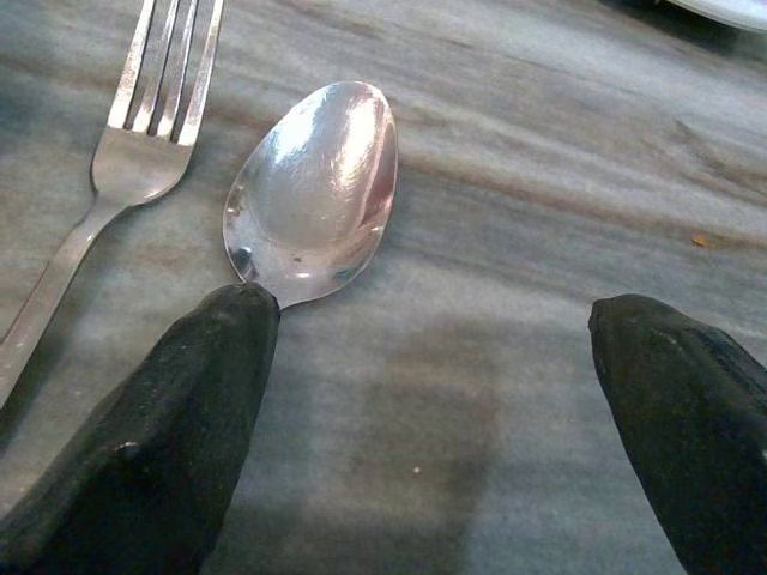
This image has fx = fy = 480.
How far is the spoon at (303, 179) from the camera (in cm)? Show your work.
Physical size: about 4.0 cm
Endpoints: (257, 146), (381, 236)
Size in pixels = sqrt((381 - 257)^2 + (236 - 146)^2) = 153 px
Depth = focal length * physical size / size in pixels = 480 * 4.0 / 153 = 12.5 cm
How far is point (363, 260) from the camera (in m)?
0.121
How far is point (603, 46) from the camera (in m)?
0.239
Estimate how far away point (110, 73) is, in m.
0.134
